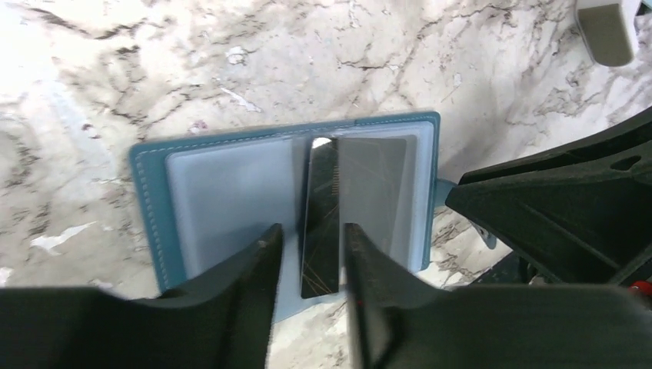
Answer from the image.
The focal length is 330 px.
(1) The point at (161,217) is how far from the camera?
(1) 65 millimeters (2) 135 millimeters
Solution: 2
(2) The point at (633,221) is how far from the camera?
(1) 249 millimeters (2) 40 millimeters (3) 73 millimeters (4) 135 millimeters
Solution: 4
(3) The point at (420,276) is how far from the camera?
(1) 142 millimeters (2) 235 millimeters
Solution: 2
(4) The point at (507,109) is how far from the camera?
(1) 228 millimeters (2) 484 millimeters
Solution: 1
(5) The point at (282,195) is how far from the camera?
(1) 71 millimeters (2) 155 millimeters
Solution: 2
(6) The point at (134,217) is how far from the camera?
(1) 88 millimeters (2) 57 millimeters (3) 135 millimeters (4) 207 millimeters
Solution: 3
